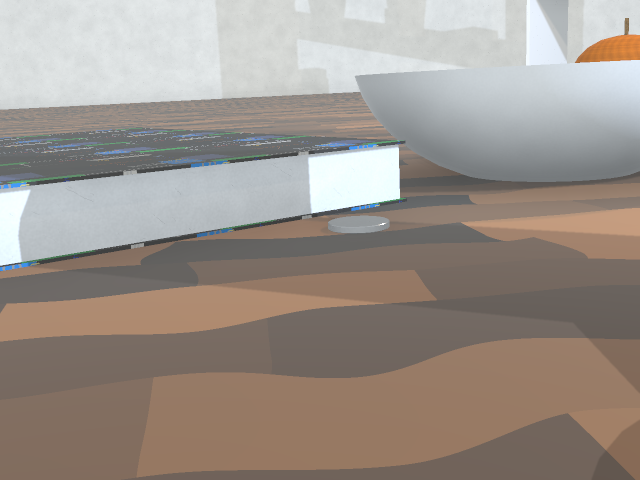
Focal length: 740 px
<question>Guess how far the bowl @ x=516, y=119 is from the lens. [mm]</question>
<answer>~256mm</answer>
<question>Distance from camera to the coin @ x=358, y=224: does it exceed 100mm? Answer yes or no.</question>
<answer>Yes</answer>
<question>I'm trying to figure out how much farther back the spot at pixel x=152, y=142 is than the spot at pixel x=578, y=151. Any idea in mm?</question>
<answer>~47mm</answer>
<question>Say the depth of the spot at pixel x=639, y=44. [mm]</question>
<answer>~435mm</answer>
